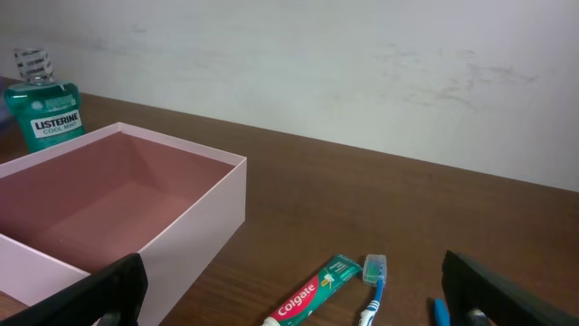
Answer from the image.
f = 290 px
Query: Rotate the picture 270 degrees clockwise. Does the toothpaste tube end up below or above the teal mouthwash bottle seen at (42,100)?
Result: above
Query: Splitting the image down the middle and listing items per half, on which half's list, left or right, does the teal mouthwash bottle seen at (42,100) appear?
Result: left
